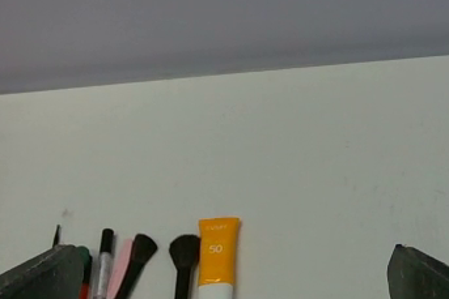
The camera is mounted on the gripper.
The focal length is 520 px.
How far is the fingertip position from the brush at <185, 251>? (Unit: mm) ~397 mm
The distance from the gripper fingertips to the orange-white tube at <219, 233> is what? (Unit: mm) ~397 mm
